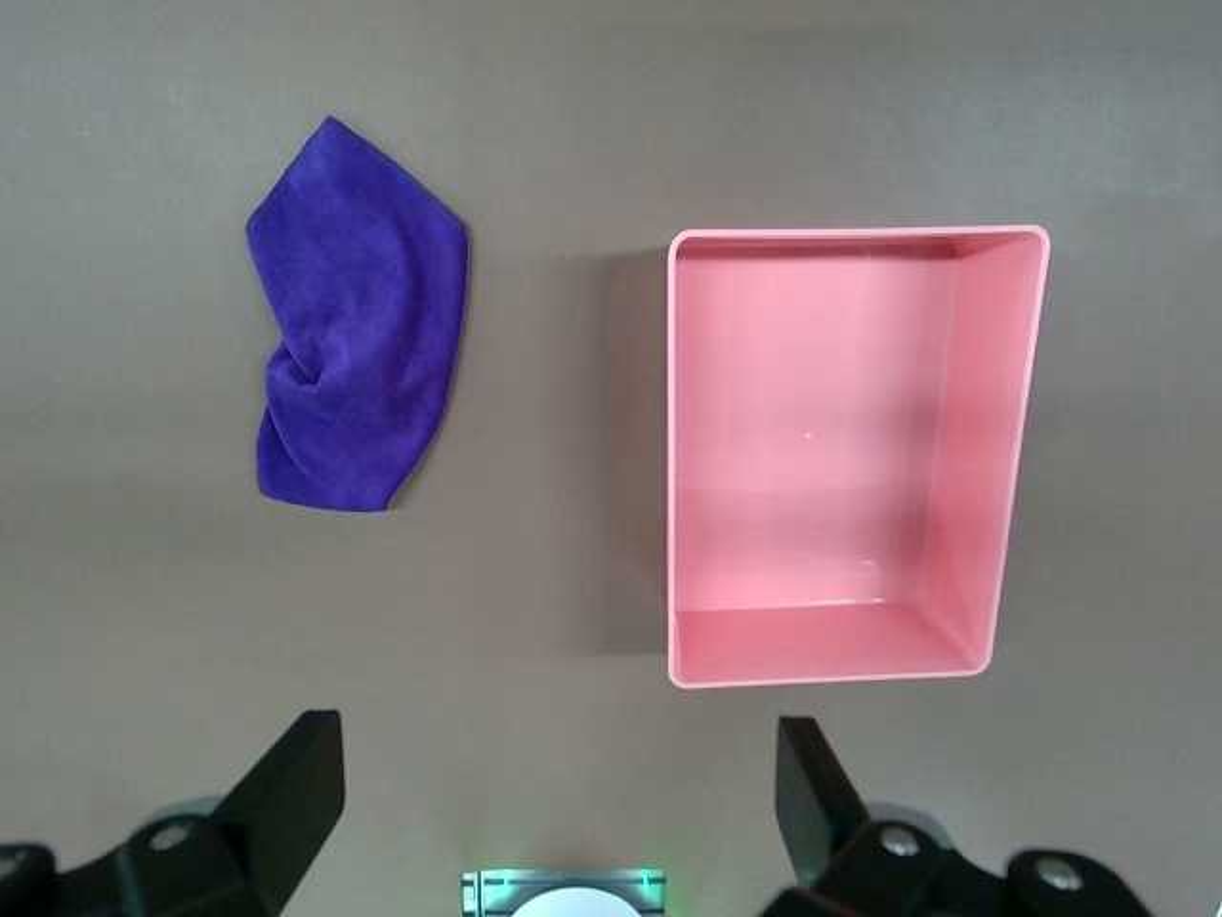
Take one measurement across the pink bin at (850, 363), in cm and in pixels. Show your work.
Physical size ≈ 25.0 cm
Edges: (669, 457), (1018, 457)
Size in pixels = 1018 - 669 = 349 px
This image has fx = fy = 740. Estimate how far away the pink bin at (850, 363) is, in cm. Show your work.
Depth = focal length × physical size / size in pixels = 740 × 25.0 / 349 = 53.0 cm
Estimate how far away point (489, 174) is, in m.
0.529
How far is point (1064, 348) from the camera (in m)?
0.580
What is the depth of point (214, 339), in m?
0.554
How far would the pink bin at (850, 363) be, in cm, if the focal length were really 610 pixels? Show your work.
Depth = focal length × physical size / size in pixels = 610 × 25.0 / 349 = 43.7 cm
